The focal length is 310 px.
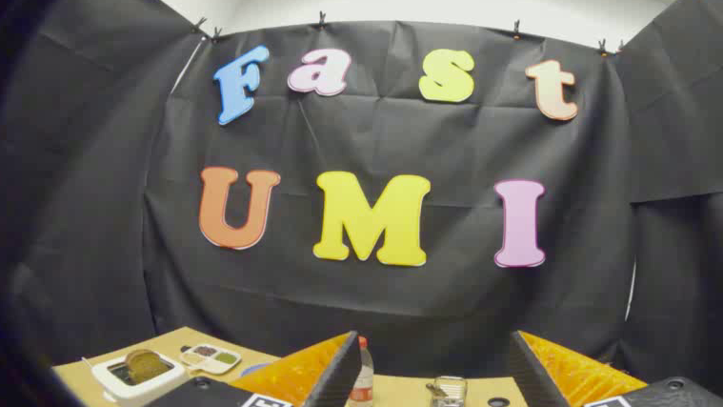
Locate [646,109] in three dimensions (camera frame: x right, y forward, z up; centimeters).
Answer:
(91.1, 63.5, 37.5)

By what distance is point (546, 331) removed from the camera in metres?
0.774

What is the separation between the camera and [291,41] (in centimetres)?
110.2

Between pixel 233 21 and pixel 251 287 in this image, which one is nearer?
pixel 251 287

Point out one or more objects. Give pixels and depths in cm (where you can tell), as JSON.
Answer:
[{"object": "brown bread slice", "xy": [146, 365]}, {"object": "red cap", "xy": [363, 342]}, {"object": "opened metal tin", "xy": [448, 399], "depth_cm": 50.8}, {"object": "white sectioned dish", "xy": [210, 357]}]

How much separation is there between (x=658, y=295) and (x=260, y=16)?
208.2 cm

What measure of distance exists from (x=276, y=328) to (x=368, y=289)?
14.56 inches

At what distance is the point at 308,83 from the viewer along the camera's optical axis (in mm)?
1044

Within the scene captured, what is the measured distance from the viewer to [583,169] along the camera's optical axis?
79.0cm

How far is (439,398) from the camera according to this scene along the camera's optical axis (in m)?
0.513

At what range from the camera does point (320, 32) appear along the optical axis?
108.5cm

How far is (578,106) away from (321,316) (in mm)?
1203

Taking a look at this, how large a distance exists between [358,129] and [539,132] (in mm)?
602

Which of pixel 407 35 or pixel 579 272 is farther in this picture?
pixel 407 35

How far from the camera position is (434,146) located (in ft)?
3.064

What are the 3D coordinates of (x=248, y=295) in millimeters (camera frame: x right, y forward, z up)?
(-410, 965, -354)

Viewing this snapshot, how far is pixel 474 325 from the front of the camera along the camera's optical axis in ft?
2.726

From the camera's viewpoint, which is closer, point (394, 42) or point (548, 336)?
point (548, 336)
